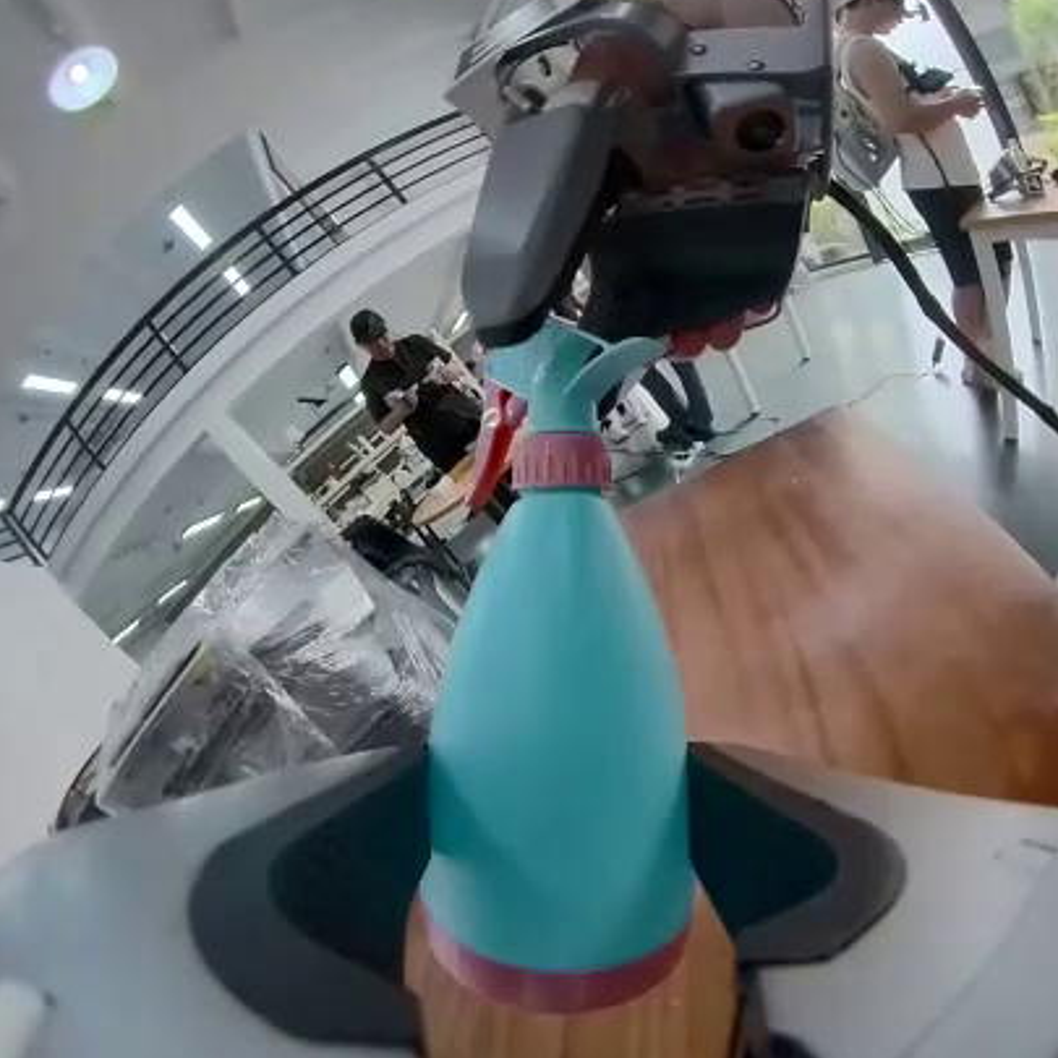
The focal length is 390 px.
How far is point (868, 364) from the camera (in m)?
1.73
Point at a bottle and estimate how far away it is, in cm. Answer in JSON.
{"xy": [555, 889], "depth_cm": 6.4}
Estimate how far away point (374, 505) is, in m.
3.43
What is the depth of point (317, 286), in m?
2.60
